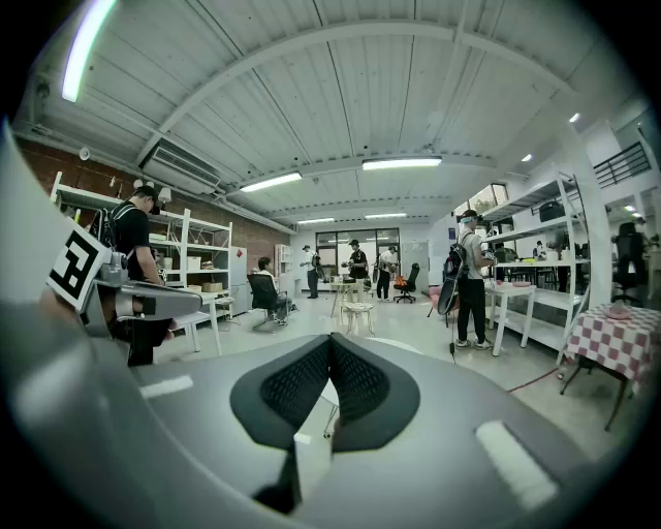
[request] Tell me which of the surface at (320, 198) and the surface at (385, 176) sits nearer to the lens. Tell me briefly.
[reply] The surface at (385, 176), I think.
[request] does the surface at (343, 319) sit closer to the lens than the surface at (340, 214) does
[reply] yep
[request] Estimate depth: the surface at (431, 285). Tell me briefly.
[reply] Maybe 15.3 feet.
[request] In terms of depth, which comes first from the camera: the surface at (210, 351) or the surface at (417, 141)? Tell me briefly.
[reply] Should be the surface at (210, 351).
[request] Quick check: how far is the surface at (320, 198) from the surface at (343, 319)? Tell me briefly.
[reply] 9.7 feet or so.
[request] What's the 3D distance the surface at (210, 351) to the surface at (385, 176)? Tell me briefly.
[reply] Estimated: 13.4 feet.
